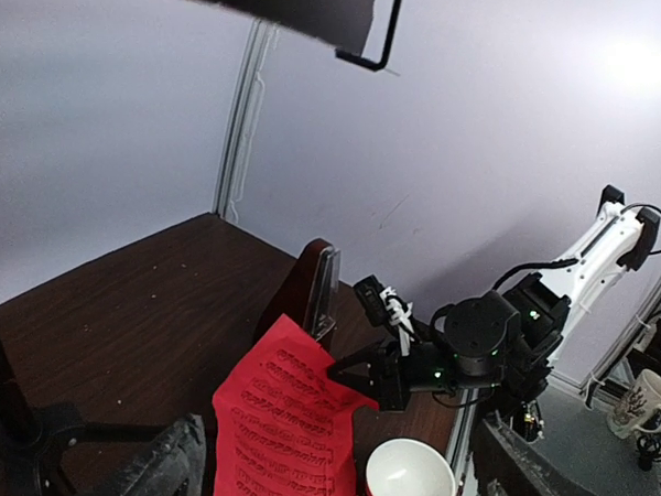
camera range to pixel [82, 14] - 390 millimetres
camera range to pixel [434, 197] - 719 millimetres
camera range to pixel [608, 355] - 632 millimetres
camera range to pixel [187, 311] - 589 millimetres
camera range to pixel [90, 76] - 460 millimetres
